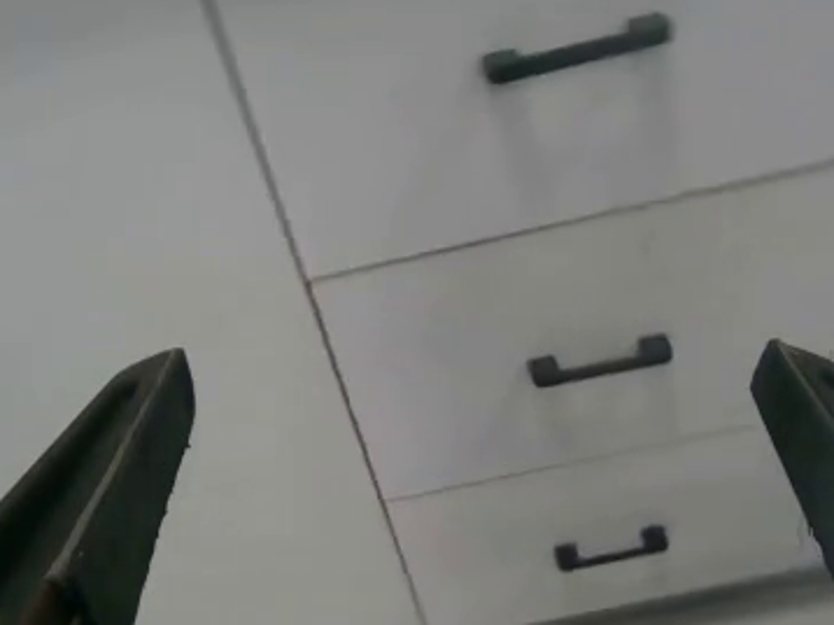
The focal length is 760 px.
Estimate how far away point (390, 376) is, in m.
0.54
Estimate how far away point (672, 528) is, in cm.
69.6
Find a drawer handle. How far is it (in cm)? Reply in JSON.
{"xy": [509, 66], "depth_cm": 39.5}
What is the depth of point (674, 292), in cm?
52.1
